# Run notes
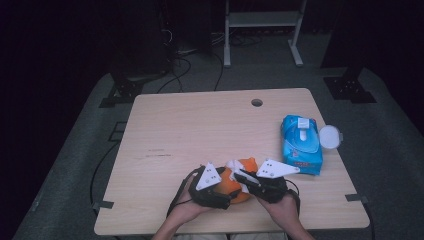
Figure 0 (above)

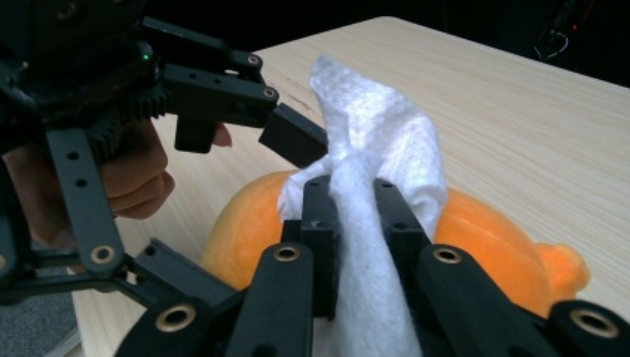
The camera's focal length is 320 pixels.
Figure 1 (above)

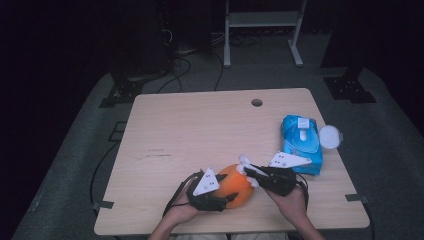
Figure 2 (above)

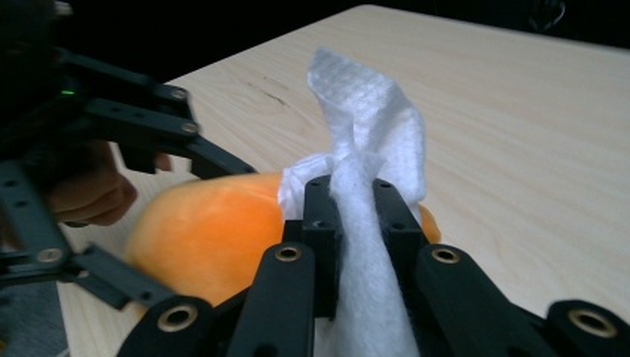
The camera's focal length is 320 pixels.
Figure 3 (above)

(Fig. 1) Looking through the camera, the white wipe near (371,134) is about 14 centimetres away.
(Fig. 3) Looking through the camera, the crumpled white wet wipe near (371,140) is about 14 centimetres away.
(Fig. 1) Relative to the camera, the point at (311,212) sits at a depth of 8 centimetres.
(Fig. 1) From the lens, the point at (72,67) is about 11 centimetres away.
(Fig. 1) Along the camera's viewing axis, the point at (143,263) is 9 centimetres out.
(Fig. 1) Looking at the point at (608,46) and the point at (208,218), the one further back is the point at (608,46).
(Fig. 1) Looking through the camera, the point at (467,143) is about 32 centimetres away.
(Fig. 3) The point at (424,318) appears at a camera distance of 7 centimetres.
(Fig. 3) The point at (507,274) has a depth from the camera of 20 centimetres.
